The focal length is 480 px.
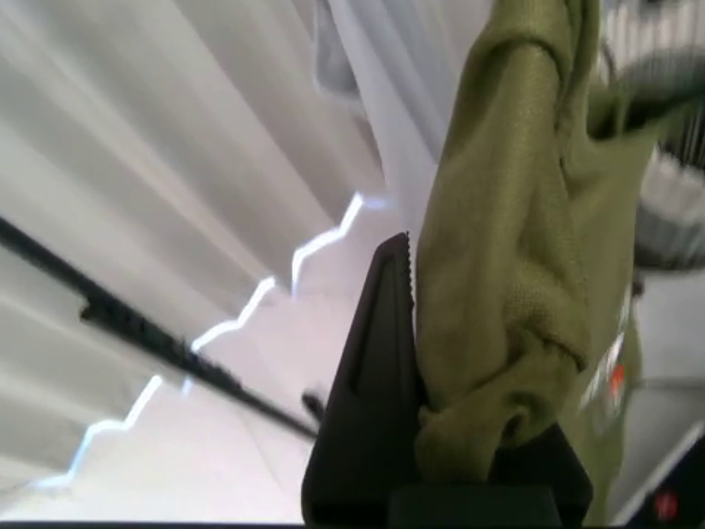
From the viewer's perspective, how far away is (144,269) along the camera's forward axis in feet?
4.078

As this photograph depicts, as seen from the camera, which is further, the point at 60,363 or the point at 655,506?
the point at 60,363

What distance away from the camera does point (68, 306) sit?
1.143 m

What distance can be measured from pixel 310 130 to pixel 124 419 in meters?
0.994

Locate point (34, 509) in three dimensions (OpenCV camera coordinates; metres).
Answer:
(-0.887, 0.685, 1.356)

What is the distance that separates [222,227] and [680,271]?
3.578 feet

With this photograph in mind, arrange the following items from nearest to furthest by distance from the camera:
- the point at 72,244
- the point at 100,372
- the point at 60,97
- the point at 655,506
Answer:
the point at 655,506 → the point at 60,97 → the point at 72,244 → the point at 100,372

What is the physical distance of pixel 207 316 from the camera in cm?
143.4

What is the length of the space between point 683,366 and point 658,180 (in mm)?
456

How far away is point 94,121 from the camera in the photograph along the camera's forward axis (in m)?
0.989

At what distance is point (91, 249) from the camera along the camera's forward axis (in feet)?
3.764

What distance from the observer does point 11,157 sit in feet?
3.124

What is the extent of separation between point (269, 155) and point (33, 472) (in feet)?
3.541

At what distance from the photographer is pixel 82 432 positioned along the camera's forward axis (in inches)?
55.34

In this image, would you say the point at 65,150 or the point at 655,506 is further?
the point at 65,150

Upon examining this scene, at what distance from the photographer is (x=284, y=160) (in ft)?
4.159

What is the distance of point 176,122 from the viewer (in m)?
1.081

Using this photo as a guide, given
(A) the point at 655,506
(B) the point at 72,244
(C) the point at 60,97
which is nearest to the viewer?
(A) the point at 655,506

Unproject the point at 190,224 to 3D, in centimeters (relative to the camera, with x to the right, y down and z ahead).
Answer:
(-41.4, -10.3, 124.3)

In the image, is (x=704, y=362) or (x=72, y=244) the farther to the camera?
(x=72, y=244)

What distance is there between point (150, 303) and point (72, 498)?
23.06 inches

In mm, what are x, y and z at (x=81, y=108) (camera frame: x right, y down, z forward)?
(-535, -310, 963)

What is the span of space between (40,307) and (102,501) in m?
0.571
